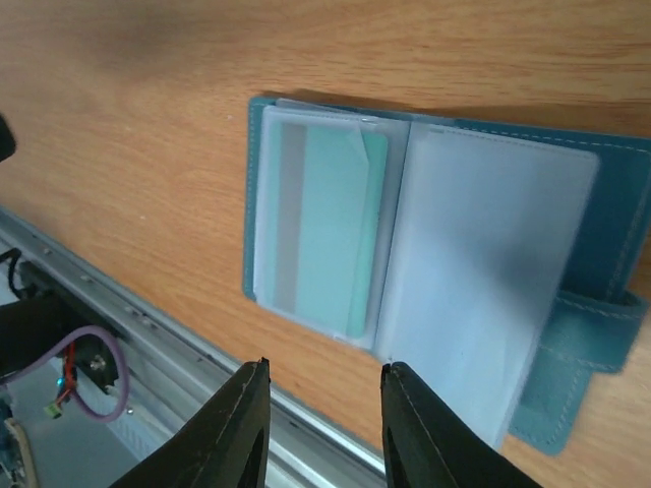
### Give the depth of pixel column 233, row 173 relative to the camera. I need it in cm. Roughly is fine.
21

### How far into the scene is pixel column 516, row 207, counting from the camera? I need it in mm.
114

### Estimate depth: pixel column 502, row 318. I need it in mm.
120

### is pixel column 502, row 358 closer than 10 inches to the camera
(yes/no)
yes

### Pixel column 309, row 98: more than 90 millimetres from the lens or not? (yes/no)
yes

